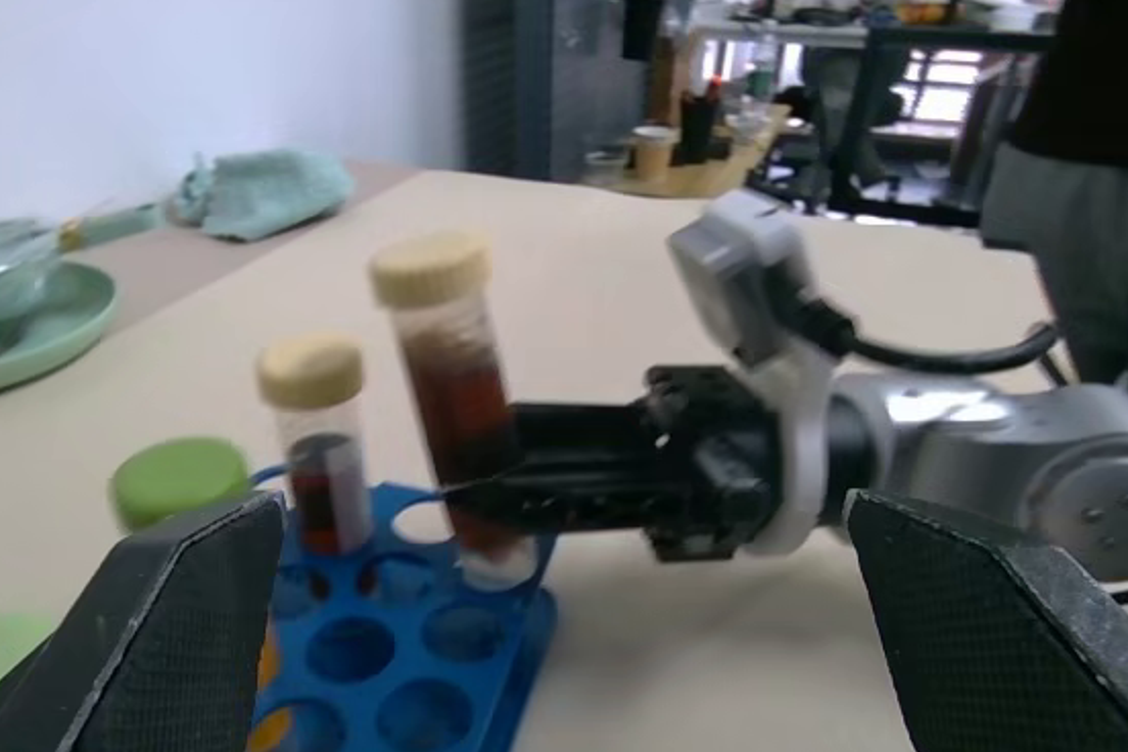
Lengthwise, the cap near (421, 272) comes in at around 3 centimetres.
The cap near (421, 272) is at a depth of 21 centimetres.
